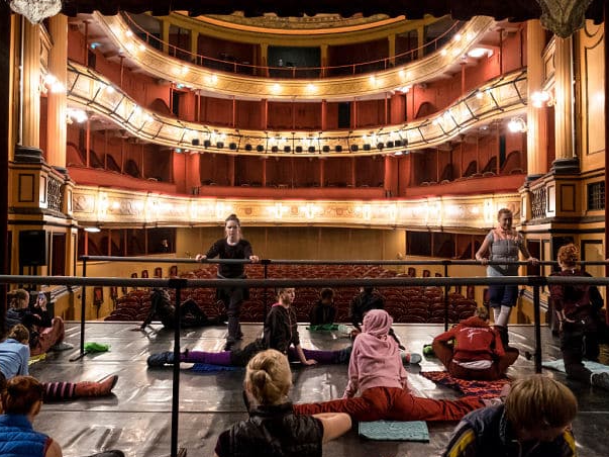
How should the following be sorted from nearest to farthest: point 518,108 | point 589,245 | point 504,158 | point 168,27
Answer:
point 589,245, point 518,108, point 504,158, point 168,27

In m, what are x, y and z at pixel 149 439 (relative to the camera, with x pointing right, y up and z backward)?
(-1.00, -1.36, -3.31)

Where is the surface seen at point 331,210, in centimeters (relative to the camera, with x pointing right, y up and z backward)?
(129, 85, -2381)

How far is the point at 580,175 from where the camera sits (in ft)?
28.5

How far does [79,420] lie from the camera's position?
11.9 feet

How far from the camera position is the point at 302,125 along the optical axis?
2716 centimetres

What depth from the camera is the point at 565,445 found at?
1910 millimetres

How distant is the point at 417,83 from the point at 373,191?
549 cm

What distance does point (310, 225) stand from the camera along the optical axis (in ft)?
79.8

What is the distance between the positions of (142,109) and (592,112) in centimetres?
1616

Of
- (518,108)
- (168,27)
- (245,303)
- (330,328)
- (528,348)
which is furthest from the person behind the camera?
(168,27)

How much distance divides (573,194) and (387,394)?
6888mm

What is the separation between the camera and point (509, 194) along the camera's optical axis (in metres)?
14.2

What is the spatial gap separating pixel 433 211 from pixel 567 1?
14.2m

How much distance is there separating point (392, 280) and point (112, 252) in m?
18.9

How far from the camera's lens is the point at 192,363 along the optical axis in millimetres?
5127

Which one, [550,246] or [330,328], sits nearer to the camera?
[330,328]

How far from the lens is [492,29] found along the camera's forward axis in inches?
662

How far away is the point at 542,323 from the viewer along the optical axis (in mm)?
9050

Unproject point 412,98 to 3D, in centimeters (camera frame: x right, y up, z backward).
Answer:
(519, 623, -2400)

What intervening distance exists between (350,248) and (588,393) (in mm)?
21407

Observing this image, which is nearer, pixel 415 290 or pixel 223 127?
pixel 415 290

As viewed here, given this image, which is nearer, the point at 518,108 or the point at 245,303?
the point at 245,303
